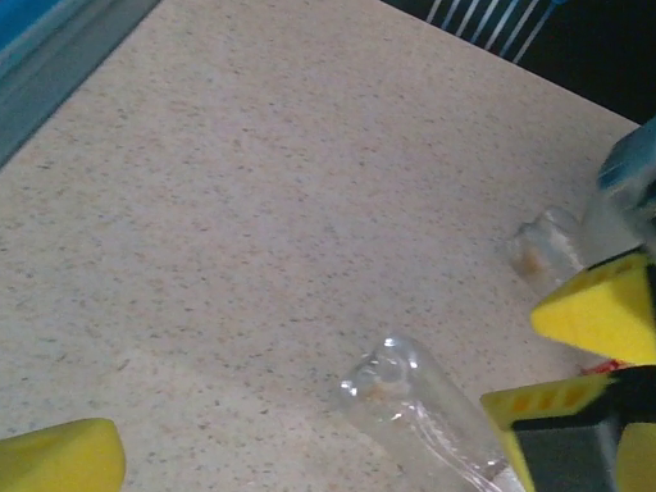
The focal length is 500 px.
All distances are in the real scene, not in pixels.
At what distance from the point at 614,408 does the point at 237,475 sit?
0.21 m

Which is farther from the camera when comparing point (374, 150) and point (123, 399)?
point (374, 150)

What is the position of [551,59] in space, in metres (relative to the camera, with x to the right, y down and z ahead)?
(0.254, -0.211, 0.555)

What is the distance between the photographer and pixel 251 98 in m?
0.43

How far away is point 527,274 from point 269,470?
0.26 meters

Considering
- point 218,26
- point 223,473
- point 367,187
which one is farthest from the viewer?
point 218,26

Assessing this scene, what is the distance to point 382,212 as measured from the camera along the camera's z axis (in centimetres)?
40.5

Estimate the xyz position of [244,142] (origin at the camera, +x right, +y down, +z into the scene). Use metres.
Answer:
(-0.066, -0.082, 0.405)

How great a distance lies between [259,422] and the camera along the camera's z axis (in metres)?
0.30

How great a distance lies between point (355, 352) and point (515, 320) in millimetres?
138

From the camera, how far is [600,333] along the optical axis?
22.5cm

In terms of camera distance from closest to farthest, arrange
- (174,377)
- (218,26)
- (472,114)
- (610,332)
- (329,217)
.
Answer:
(610,332)
(174,377)
(329,217)
(218,26)
(472,114)

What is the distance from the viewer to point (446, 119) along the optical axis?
0.48 m

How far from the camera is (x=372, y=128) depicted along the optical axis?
0.45 m

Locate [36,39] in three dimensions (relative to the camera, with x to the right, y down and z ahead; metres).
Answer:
(-0.237, -0.168, 0.426)

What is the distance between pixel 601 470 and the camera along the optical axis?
15.0 centimetres

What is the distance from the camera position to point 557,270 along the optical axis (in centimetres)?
38.0

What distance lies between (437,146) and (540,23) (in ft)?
0.68

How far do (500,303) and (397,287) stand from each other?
0.09 m

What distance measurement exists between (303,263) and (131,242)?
0.12 m

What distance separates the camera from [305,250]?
1.204ft

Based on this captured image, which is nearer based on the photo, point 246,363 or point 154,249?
point 246,363

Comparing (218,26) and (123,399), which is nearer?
(123,399)
